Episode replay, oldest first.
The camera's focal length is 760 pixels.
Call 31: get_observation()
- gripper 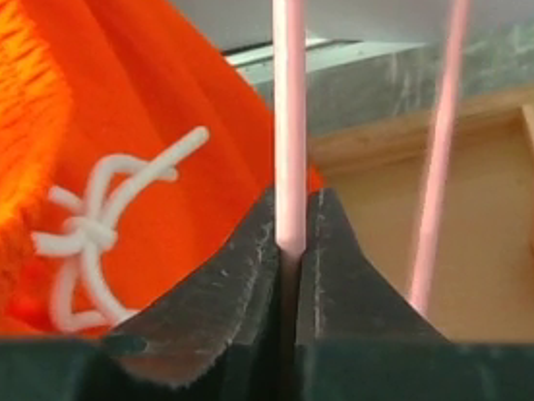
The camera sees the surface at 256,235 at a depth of 0.114 m.
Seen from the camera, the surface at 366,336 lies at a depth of 0.079 m.
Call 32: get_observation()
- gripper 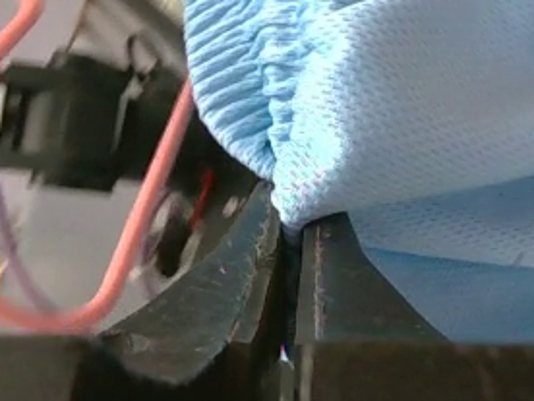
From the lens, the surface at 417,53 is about 0.121 m away.
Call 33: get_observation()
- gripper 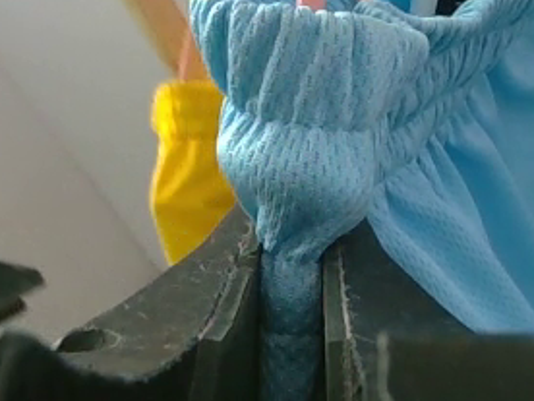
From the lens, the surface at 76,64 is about 1.145 m away.
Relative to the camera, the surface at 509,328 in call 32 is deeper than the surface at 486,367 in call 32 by 0.114 m.
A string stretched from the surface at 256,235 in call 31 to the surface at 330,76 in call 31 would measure 0.502 m.
